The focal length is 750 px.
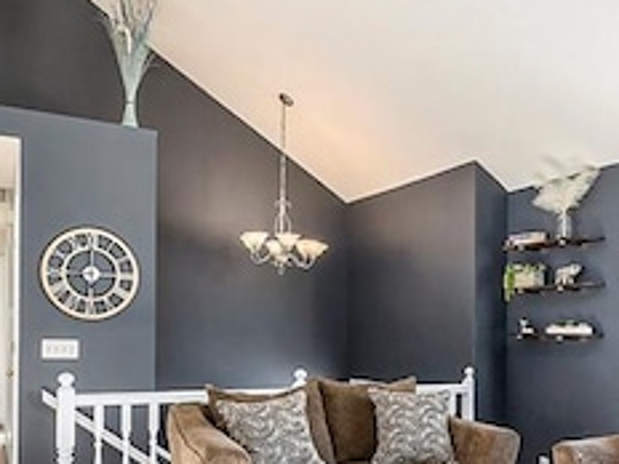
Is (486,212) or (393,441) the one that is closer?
(393,441)

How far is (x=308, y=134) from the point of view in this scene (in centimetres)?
670

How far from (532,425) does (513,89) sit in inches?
92.5

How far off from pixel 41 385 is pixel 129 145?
1.72 meters

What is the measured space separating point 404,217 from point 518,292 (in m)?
1.51

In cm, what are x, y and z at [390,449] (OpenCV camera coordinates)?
(45, 118, 388)

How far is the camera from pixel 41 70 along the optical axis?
6.57m

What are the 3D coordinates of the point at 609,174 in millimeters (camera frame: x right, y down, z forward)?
(1946, -356, 4701)

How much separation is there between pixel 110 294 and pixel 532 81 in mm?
3059

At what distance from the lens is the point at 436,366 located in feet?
19.0

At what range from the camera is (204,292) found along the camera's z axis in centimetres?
685

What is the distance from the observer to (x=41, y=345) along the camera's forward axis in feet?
16.4

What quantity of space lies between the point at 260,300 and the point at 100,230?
2135 mm

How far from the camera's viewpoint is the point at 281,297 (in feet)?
23.4

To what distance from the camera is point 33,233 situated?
5077 mm

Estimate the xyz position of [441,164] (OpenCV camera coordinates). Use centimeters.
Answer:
(106, -50, 584)

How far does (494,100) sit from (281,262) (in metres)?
2.14

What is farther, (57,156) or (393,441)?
(57,156)

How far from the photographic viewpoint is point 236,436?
142 inches

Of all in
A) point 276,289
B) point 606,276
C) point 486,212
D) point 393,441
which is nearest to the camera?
point 393,441

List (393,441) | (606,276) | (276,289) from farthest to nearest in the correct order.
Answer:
1. (276,289)
2. (606,276)
3. (393,441)

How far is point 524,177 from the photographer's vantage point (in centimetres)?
531

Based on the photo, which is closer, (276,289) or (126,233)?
(126,233)
